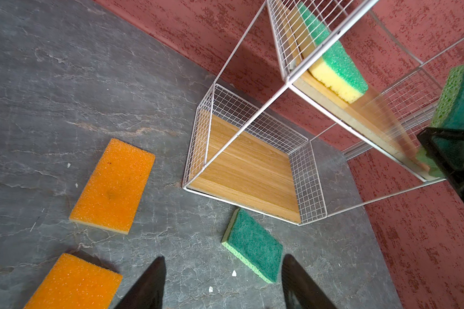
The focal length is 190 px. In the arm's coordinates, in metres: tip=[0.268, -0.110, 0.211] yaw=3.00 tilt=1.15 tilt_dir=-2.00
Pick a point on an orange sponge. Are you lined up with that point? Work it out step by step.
Orange sponge: pixel (106, 205)
Where the gripper would land if lowered vertically: (133, 285)
Offset right in the picture: about -0.057 m
Offset up in the picture: about 0.079 m
Picture right, in the arm's axes = (cos(yaw), sin(yaw)) = (cos(3.00), sin(3.00)) = (-0.990, 0.141)
Picture up, in the arm's axes = (-sin(yaw), cos(yaw)) = (-0.141, -0.990)
Move = offset right * picture right + offset up * picture up = -0.057 * (-0.990, 0.141) + 0.079 * (-0.141, -0.990) = (0.045, -0.086) m
Target = tip + move = (0.268, -0.110) + (0.045, -0.086) = (0.313, -0.196) m
Length of the move = sqrt(0.045^2 + (-0.086)^2) = 0.097 m
Lined up (within 0.02 m)? 0.097 >= 0.02, so no
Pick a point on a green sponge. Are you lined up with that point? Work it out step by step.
Green sponge: pixel (247, 239)
Where the gripper would land if lowered vertically: (133, 285)
Offset right in the picture: about 0.169 m
Offset up in the picture: about 0.067 m
Picture right, in the arm's axes = (cos(yaw), sin(yaw)) = (cos(3.00), sin(3.00)) = (-0.990, 0.141)
Picture up, in the arm's axes = (-sin(yaw), cos(yaw)) = (-0.141, -0.990)
Move = offset right * picture right + offset up * picture up = 0.169 * (-0.990, 0.141) + 0.067 * (-0.141, -0.990) = (-0.177, -0.043) m
Target = tip + move = (0.268, -0.110) + (-0.177, -0.043) = (0.091, -0.153) m
Length of the move = sqrt((-0.177)^2 + (-0.043)^2) = 0.182 m
Lined up (within 0.02 m)? 0.182 >= 0.02, so no
